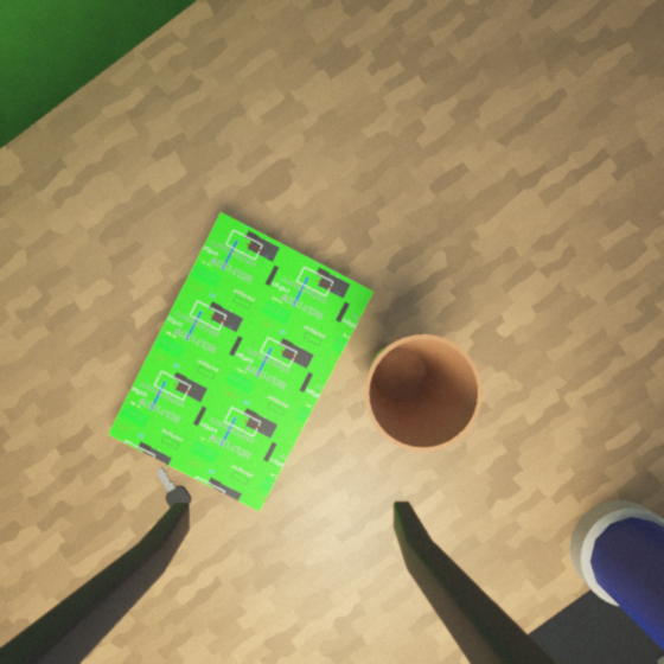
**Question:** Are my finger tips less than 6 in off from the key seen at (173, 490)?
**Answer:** No.

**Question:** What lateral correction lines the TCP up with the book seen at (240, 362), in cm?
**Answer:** 6.3 cm left.

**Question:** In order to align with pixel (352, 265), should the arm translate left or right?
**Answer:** Right.

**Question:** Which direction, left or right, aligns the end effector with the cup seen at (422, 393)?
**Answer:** Right.

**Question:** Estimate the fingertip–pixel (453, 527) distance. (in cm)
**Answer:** ~30.6 cm.

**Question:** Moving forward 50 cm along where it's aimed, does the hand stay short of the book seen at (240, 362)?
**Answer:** No.

